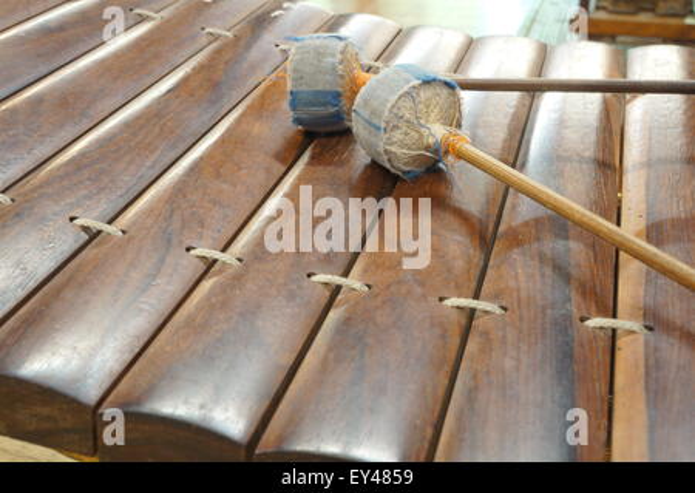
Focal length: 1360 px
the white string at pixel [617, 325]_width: 0.4 cm.
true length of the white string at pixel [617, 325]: 2.5 cm.
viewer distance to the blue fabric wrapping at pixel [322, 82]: 60.2 cm.
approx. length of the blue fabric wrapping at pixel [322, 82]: 4.2 cm.
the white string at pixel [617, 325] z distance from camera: 49.4 cm.
